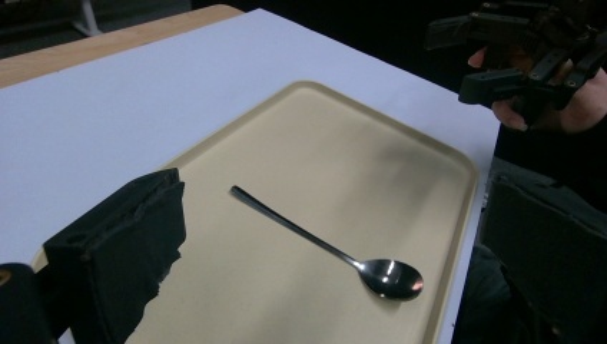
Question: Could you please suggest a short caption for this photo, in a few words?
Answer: Metal utensil resting between gripper jaws

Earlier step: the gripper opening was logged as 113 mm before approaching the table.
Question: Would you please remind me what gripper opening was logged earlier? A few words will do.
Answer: 113 mm

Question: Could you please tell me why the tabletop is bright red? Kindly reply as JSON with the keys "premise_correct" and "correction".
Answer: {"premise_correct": false, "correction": "The tabletop is not bright red; it is a pale white or lavender colour."}

Question: How much farther off is the tray at pixel [344, 135] than the spoon at pixel [325, 245]? (in mm)
Answer: 120

Question: If you measured straight from the point at [518, 89] to the point at [350, 187] with a ruler, what would you get? (in mm)
Answer: 168

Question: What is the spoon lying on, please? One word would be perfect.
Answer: Tray

